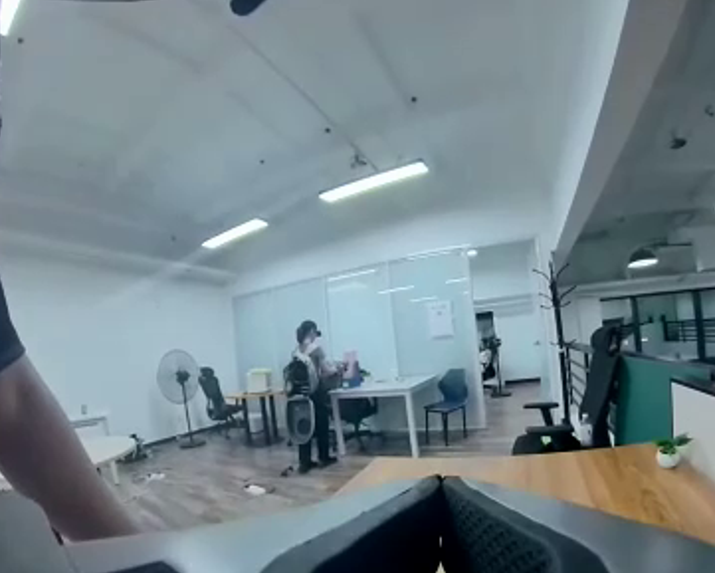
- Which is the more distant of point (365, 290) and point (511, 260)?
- Point (511, 260).
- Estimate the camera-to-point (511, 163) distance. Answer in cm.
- Approx. 375 cm.
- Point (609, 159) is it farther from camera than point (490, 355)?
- No.
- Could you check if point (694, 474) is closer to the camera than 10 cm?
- No.
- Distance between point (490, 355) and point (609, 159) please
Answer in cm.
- Approx. 525 cm.
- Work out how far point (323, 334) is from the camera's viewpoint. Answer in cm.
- Approx. 481 cm.
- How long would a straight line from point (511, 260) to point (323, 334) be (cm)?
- Approx. 386 cm.
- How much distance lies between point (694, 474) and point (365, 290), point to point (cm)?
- Approx. 431 cm.
